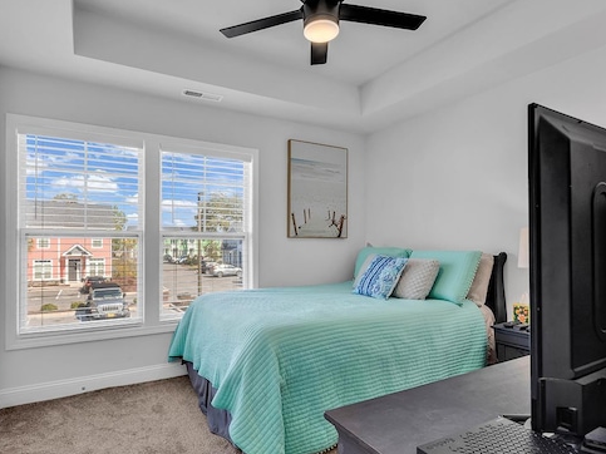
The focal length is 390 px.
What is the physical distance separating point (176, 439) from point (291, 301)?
3.82 feet

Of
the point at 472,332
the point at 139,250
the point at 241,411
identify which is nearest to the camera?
the point at 241,411

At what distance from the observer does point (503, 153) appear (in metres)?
3.27

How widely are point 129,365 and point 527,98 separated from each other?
12.6 feet

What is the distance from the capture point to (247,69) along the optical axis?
333 centimetres

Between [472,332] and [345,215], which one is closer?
[472,332]

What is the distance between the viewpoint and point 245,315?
92.9 inches

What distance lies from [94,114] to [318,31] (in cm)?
202

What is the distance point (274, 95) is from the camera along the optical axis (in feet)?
11.4

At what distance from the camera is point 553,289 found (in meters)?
0.66

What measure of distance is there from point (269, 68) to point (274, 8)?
75 centimetres

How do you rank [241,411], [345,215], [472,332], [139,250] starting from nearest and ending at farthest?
[241,411] → [472,332] → [139,250] → [345,215]

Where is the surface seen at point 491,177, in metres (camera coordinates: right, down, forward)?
(1.57, -0.41, 3.35)

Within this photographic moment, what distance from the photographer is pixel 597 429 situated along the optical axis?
770mm

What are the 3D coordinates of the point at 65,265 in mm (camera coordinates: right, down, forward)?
(-1900, 308, 3003)

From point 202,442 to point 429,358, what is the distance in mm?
1473

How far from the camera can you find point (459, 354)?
2.61 metres

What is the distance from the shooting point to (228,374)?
2003mm

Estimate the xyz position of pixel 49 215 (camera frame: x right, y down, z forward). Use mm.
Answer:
(-1984, -91, 2944)

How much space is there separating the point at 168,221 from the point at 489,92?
298 cm

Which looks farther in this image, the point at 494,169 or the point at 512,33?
the point at 494,169

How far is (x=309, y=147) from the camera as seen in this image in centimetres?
421
